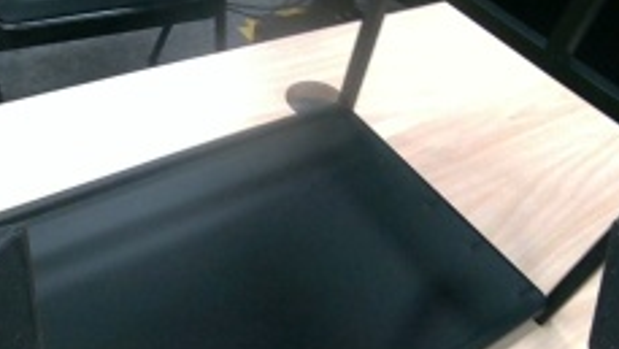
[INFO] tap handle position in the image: no tap handle visible
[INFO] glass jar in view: N
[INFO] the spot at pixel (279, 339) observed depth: 11.4 inches
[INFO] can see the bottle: N
